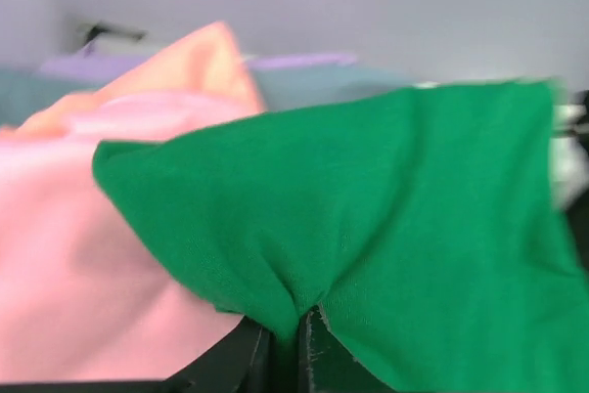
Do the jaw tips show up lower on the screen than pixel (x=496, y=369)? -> no
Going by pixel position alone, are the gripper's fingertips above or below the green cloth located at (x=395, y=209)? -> below
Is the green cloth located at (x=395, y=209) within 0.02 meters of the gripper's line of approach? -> no
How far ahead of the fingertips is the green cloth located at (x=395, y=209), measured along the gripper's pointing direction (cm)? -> 4.4
